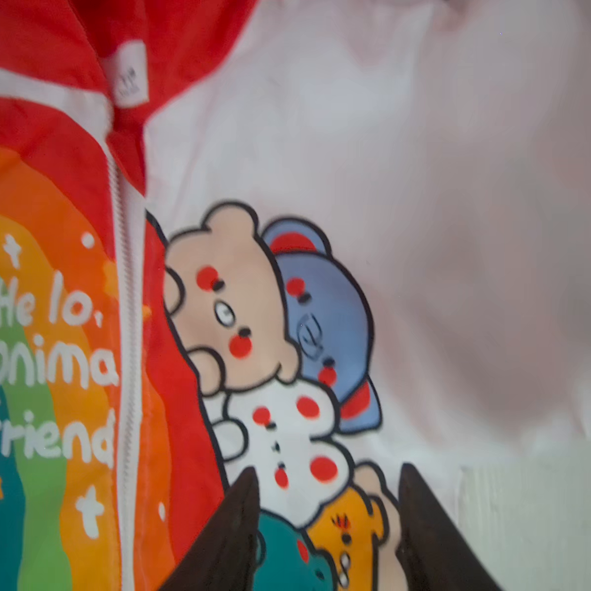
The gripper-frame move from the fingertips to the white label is 12.0 cm to the left, 11.2 cm up and 15.8 cm forward.
